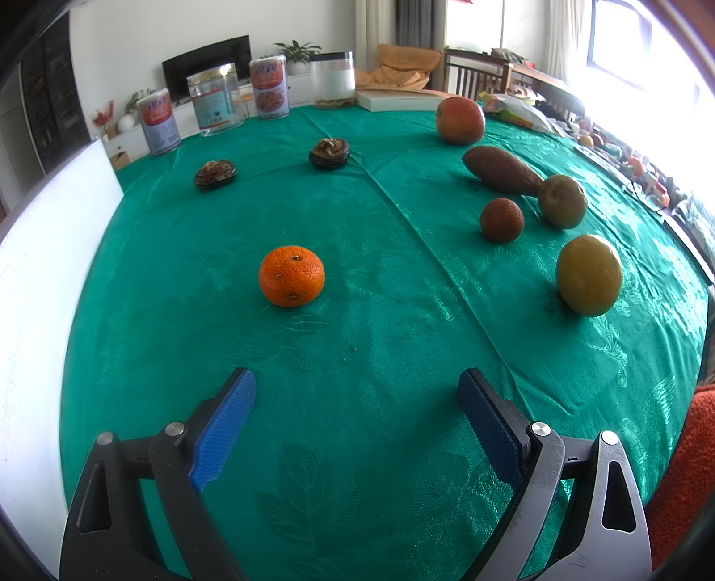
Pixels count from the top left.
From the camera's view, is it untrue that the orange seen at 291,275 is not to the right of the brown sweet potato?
No.
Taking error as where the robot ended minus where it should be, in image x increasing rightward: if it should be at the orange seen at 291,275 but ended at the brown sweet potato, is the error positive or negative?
Positive.
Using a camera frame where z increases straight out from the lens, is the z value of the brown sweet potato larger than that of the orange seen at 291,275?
Yes.
